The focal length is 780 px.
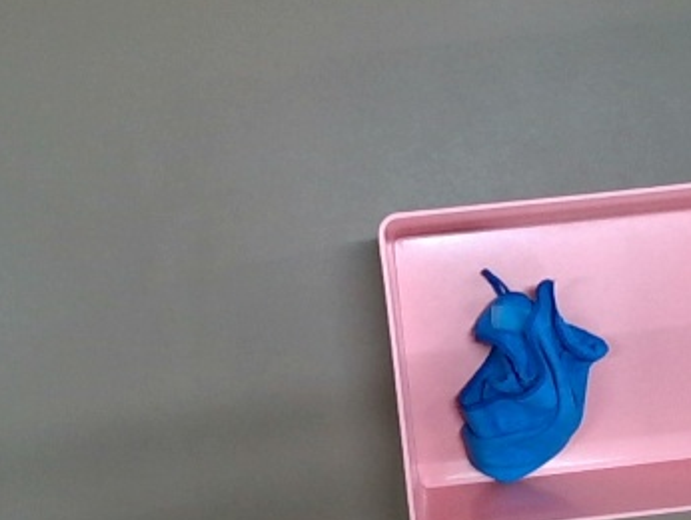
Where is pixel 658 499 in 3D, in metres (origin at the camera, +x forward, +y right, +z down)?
(0.569, 0.243, 0.185)

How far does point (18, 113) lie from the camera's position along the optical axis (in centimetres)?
66.8

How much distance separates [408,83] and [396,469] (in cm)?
32.3

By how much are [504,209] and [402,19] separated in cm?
18.7

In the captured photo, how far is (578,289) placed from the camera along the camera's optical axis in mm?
641

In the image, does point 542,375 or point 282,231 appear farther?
point 282,231

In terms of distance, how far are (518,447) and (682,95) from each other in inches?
12.62

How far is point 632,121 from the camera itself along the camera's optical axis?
25.13 inches

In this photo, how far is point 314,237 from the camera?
653 millimetres

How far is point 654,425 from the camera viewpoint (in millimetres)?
636

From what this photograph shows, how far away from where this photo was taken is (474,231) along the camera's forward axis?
644 millimetres

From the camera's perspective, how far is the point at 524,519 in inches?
22.33

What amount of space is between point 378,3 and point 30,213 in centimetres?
33.5

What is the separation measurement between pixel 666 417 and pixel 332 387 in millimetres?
287

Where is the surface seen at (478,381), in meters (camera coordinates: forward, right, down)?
(0.629, 0.110, 0.100)

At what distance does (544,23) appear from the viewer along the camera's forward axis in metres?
0.643

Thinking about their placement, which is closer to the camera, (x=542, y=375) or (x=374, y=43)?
(x=542, y=375)

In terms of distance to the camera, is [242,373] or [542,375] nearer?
[542,375]

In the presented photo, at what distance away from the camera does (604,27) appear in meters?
0.640

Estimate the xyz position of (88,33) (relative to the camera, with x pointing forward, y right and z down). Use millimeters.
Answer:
(665, -207, -182)

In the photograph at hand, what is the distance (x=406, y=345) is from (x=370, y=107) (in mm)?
198
